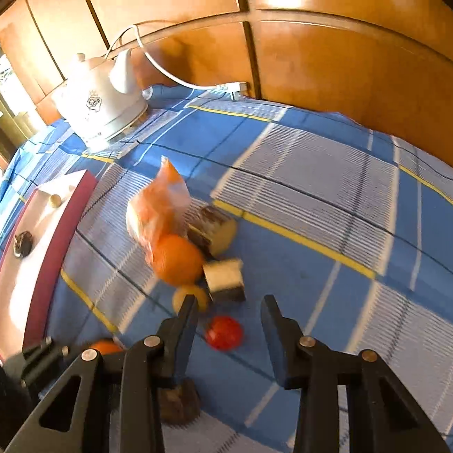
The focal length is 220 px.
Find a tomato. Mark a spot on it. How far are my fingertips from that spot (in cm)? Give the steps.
Where the fingertips would meet: pixel (231, 303), depth ≈ 12.9 cm
Tomato: pixel (225, 332), depth ≈ 13.6 cm
Forward = object depth - fingertip depth = 13.6 - 12.9 = 0.7 cm
Right of the fingertips ≈ -0.4 cm
Down from the fingertips ≈ 2.2 cm
Total distance = sqrt(forward^2 + right^2 + down^2) = sqrt(0.7^2 + (-0.4)^2 + 2.2^2) = 2.3 cm
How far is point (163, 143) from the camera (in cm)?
26.7
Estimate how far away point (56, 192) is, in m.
0.285
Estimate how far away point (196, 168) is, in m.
0.234
